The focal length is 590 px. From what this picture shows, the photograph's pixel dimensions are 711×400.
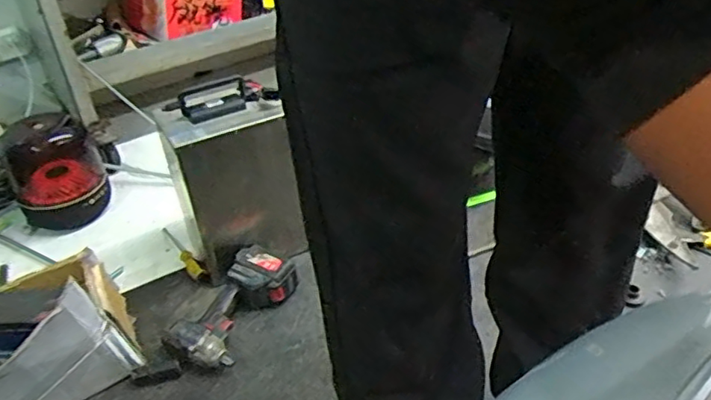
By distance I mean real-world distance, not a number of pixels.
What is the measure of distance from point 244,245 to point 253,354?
0.710 feet

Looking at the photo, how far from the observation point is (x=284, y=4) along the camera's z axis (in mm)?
444

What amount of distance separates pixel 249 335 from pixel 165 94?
112.4 centimetres

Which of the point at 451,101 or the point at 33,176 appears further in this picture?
the point at 33,176

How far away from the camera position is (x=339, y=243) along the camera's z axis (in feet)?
1.73

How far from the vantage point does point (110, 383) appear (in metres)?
0.97

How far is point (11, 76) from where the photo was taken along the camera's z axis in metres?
1.53

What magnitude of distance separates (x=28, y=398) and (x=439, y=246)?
647 millimetres

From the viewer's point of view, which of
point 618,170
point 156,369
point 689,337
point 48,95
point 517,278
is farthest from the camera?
point 48,95

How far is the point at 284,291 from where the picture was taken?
1.11 meters

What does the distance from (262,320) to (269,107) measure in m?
0.39

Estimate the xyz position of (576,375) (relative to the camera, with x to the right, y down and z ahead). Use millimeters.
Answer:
(82, 65, 219)

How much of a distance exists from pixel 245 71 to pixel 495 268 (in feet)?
4.79

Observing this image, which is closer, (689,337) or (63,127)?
(689,337)

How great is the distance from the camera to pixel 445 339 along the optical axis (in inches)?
24.39

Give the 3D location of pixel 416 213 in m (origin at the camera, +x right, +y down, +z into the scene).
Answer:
(0.052, 0.012, 0.500)

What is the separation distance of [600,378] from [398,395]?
1.365 feet

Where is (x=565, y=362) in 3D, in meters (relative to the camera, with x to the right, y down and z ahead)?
(0.085, 0.066, 0.238)

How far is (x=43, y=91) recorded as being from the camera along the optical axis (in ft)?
5.21

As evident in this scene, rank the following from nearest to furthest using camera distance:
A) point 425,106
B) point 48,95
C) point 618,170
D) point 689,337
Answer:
point 689,337
point 425,106
point 618,170
point 48,95

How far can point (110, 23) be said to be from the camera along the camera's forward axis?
4.917 feet

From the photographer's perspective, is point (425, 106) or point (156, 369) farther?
point (156, 369)

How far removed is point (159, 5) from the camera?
147.0 cm
